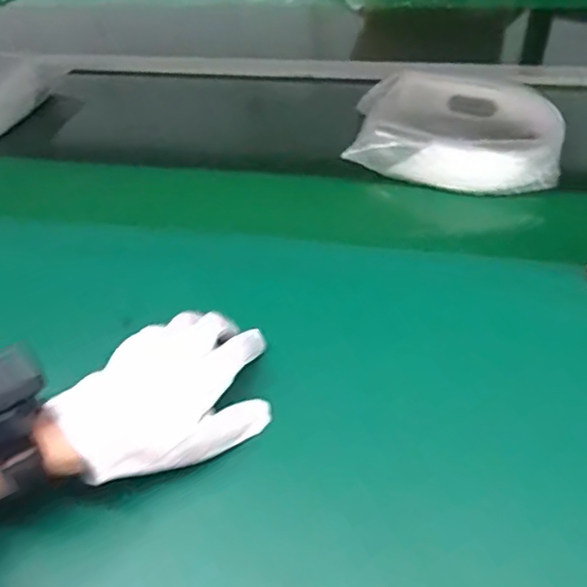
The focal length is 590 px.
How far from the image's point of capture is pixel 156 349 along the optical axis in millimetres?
425

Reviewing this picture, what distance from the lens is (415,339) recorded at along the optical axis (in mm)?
560

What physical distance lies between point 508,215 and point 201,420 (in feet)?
1.425

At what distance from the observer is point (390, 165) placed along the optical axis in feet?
2.137

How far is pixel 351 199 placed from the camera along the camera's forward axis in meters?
0.751

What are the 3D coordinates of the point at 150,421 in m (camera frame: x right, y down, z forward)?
(-0.094, 0.084, 0.388)

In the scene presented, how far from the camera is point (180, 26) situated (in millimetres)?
1356

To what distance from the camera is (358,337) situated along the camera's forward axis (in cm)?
57.9

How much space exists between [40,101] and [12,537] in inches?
25.34

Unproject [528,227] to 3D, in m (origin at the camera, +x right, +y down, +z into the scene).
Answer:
(0.263, -0.074, 0.657)

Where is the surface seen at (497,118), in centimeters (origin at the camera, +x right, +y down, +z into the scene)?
(25.3, -21.8, 72.9)

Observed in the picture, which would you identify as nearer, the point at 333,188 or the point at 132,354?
the point at 132,354

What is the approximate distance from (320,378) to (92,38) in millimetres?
1125

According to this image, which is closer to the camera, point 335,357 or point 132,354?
point 132,354

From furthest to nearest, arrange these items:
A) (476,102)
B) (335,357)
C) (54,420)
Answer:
(476,102), (335,357), (54,420)

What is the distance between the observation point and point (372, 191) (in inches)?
28.98

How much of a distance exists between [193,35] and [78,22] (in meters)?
0.253

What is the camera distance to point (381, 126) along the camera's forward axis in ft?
2.159

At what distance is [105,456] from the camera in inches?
14.40

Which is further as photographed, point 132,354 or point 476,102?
point 476,102

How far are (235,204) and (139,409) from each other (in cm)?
41.5

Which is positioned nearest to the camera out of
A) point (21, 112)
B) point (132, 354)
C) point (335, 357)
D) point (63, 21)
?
point (132, 354)

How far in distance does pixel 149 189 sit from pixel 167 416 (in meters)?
0.399
